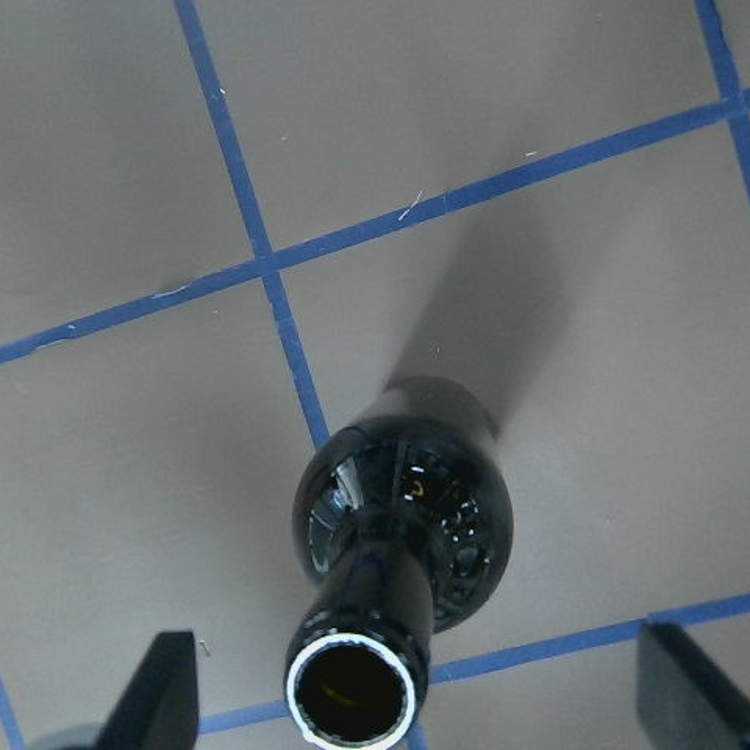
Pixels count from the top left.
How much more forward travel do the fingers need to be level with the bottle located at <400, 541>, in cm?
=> 5.1 centimetres
